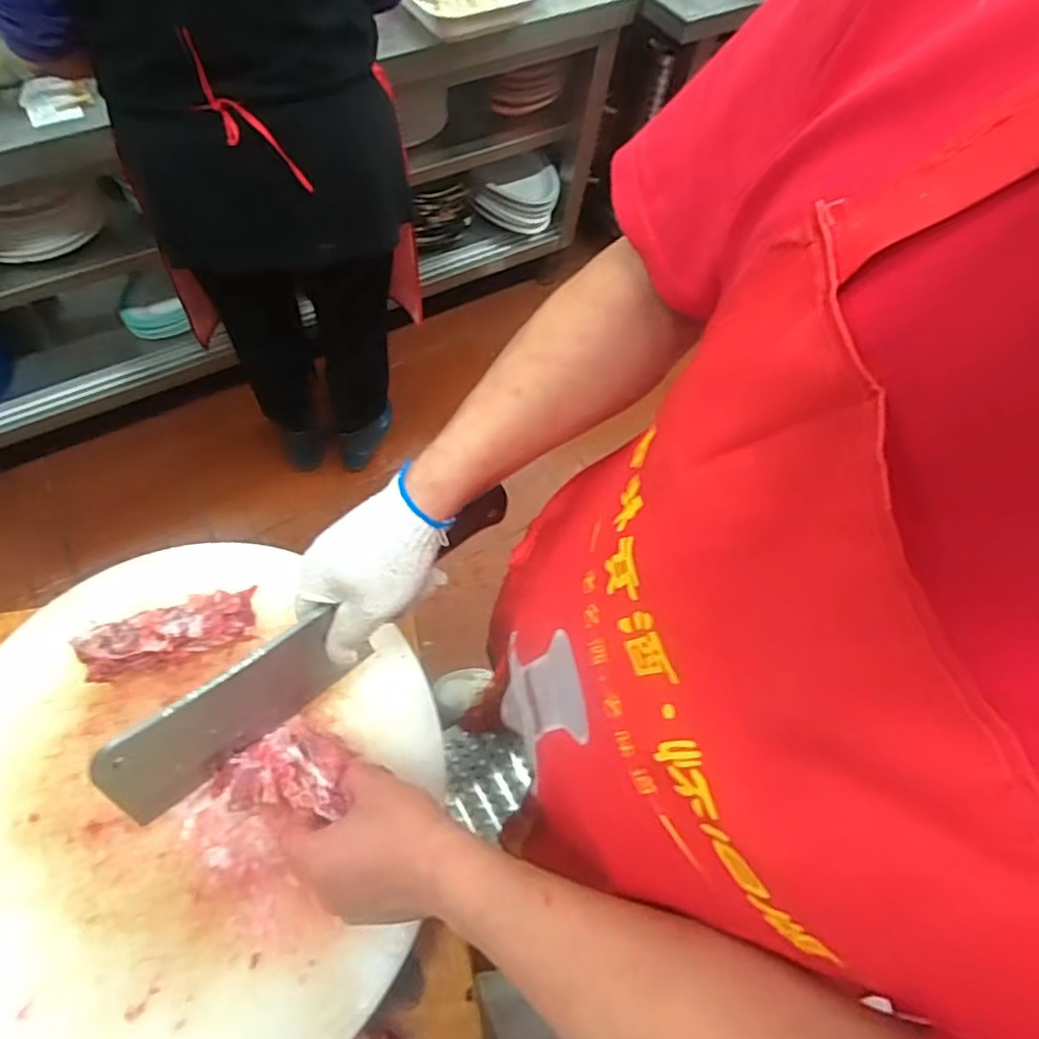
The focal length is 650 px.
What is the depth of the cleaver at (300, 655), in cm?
48.2
